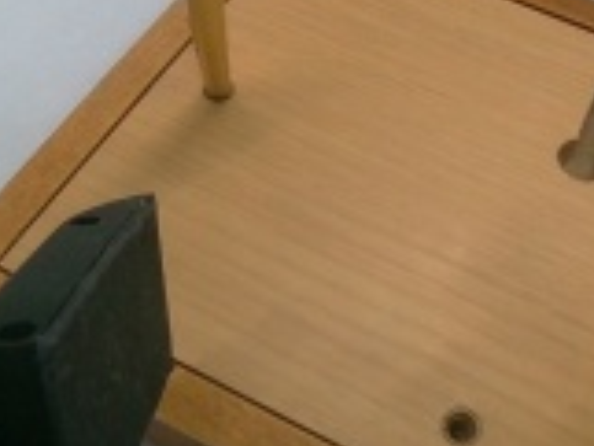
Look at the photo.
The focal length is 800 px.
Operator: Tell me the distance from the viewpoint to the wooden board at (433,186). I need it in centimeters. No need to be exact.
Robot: 14 centimeters
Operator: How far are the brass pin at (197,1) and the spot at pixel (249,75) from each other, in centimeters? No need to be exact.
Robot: 3 centimeters
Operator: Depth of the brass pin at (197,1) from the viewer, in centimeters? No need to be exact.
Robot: 13 centimeters
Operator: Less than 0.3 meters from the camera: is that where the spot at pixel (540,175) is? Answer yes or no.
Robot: yes
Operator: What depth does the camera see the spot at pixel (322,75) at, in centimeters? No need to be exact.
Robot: 16 centimeters
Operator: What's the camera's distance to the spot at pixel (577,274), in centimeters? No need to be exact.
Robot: 13 centimeters
